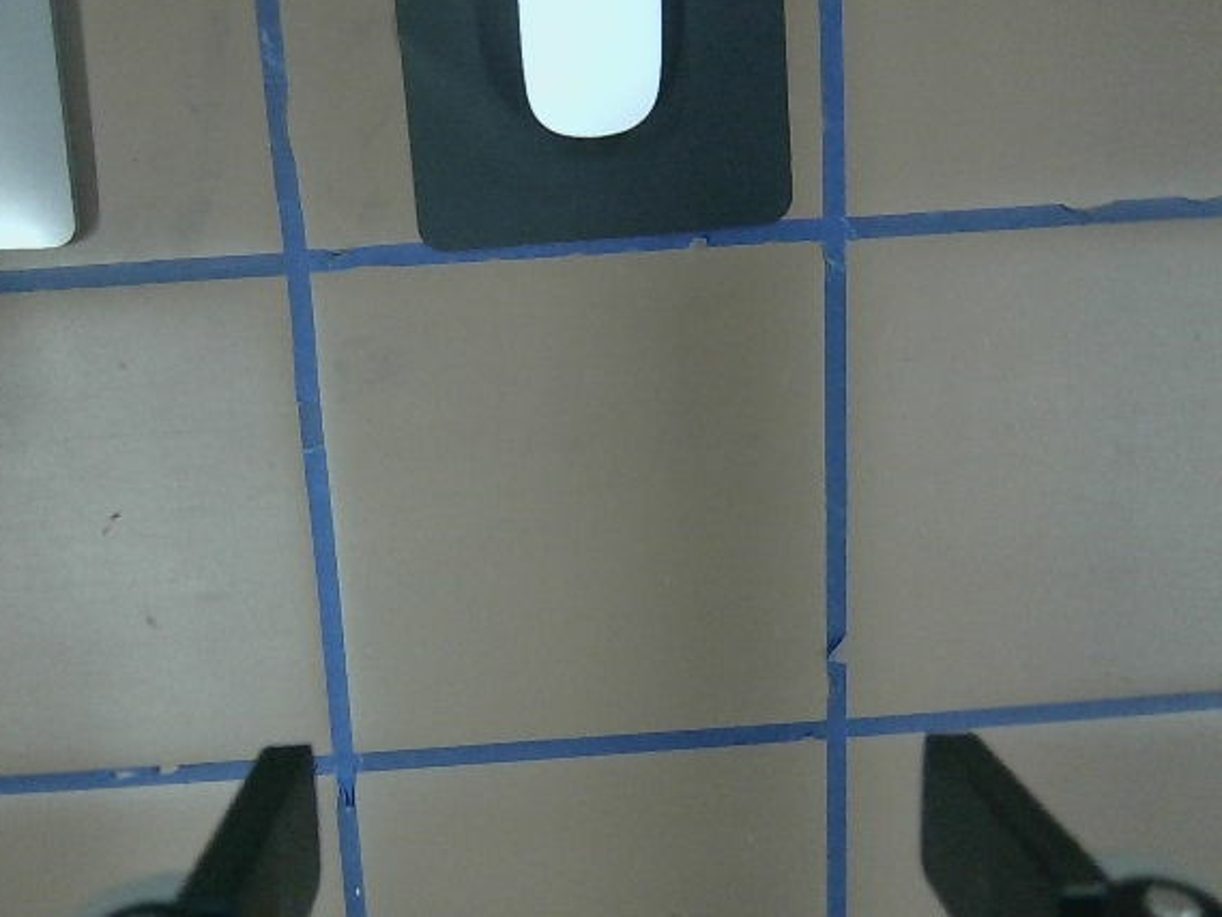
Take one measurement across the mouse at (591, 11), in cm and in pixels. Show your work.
Actual span ≈ 5.9 cm
Endpoints: (519, 14), (663, 9)
Span in the image = √((663 - 519)² + (14 - 9)²) = 144 px
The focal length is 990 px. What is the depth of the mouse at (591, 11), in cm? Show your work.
Depth = focal length × actual span / span in the image = 990 × 5.9 / 144 = 40.6 cm
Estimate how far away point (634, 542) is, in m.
0.467
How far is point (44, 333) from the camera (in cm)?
44.1
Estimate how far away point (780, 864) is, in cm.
49.8
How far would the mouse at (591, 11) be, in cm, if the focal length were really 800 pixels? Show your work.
Depth = focal length × actual span / span in the image = 800 × 5.9 / 144 = 32.8 cm
